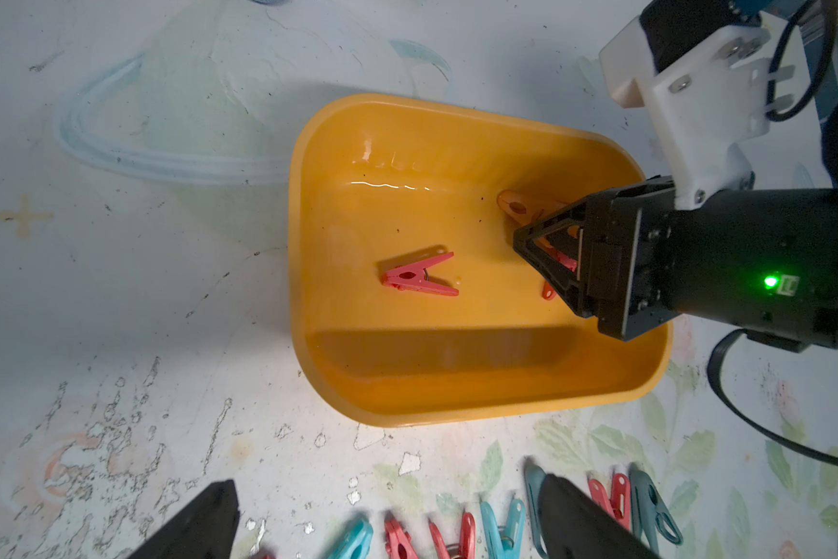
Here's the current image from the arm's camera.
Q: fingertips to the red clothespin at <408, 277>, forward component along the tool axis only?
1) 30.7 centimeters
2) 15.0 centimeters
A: 2
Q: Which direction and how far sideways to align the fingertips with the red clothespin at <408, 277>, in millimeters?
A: Right 15 millimeters
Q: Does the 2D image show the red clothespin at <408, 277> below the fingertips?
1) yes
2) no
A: 2
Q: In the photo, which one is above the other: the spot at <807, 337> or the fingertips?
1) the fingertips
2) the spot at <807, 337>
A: 2
